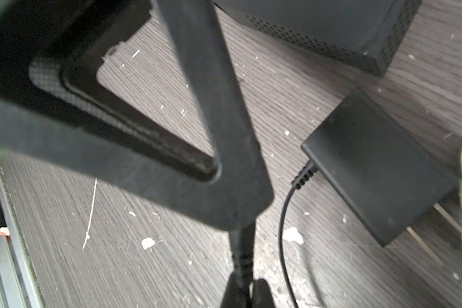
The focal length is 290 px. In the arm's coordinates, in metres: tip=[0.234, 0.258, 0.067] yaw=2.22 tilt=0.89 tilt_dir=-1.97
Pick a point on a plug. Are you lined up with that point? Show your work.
Plug: at (242, 245)
Where the gripper would land if lowered vertically: (314, 266)
Offset right in the picture ≈ 0.005 m (measured parallel to the ground, though from here the point appears left of the landing spot)
Offset up in the picture ≈ 0.015 m
Picture right, in the arm's axes = (cos(yaw), sin(yaw)) = (cos(2.22), sin(2.22)) = (-0.605, 0.797)
Picture up, in the arm's axes = (-sin(yaw), cos(yaw)) = (-0.797, -0.605)
Move = offset right · picture right + offset up · picture up = 0.005 · (-0.605, 0.797) + 0.015 · (-0.797, -0.605) = (-0.015, -0.005) m
New position = tip + move = (0.234, 0.258) + (-0.015, -0.005) = (0.219, 0.253) m
Length of the move = √((-0.015)² + (-0.005)²) = 0.016 m
Lined up (within 0.02 m)? 0.016 < 0.02, so yes
